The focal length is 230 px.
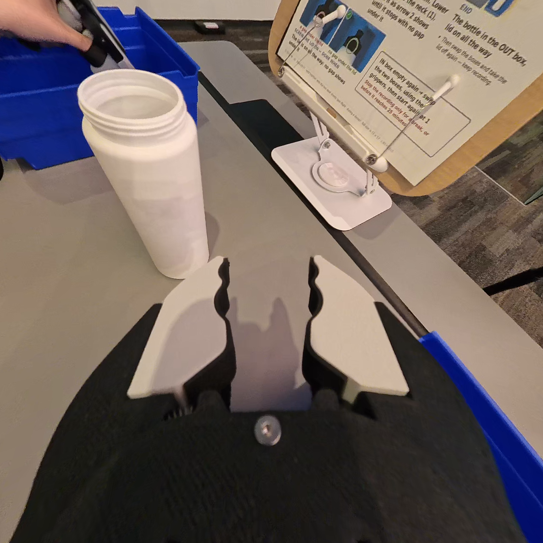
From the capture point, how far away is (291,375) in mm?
275

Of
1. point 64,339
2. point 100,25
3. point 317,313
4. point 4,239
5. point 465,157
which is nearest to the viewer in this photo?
point 317,313

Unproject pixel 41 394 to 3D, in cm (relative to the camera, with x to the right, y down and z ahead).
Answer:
(-22.6, 12.1, 22.4)

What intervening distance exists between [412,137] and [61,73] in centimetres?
58.9

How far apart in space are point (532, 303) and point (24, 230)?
2.222 meters

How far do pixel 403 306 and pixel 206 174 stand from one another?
0.391m

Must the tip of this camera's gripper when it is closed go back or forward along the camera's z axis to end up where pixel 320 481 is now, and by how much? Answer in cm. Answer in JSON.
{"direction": "back", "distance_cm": 10.2}

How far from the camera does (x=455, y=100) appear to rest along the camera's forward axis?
0.724 feet

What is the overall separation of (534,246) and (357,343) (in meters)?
2.486

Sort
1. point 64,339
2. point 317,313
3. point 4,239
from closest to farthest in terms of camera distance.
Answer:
1. point 317,313
2. point 64,339
3. point 4,239

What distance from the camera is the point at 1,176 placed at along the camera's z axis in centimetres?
32.0

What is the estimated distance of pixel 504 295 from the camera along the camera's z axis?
4.529 feet

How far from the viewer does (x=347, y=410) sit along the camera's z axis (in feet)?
0.220

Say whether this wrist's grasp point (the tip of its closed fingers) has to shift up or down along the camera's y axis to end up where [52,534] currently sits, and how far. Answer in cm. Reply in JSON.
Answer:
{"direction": "down", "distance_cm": 5.0}

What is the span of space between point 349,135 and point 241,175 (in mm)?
202

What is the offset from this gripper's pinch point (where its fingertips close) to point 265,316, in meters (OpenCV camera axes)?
(-0.006, 0.066, 0.157)

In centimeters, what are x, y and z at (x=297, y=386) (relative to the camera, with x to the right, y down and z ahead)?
(3.1, 13.6, 27.1)

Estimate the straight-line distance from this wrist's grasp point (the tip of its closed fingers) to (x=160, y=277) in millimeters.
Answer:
212

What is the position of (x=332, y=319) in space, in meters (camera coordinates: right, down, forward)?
(0.023, 0.018, 0.085)

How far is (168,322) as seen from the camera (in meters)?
0.083

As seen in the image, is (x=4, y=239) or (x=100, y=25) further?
(x=100, y=25)

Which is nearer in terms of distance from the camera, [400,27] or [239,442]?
[239,442]

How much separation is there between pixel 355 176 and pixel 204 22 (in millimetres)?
2979

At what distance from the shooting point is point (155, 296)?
0.287 m

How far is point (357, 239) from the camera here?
396mm

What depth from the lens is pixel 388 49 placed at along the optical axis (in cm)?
24.7

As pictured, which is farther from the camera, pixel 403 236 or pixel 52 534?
pixel 403 236
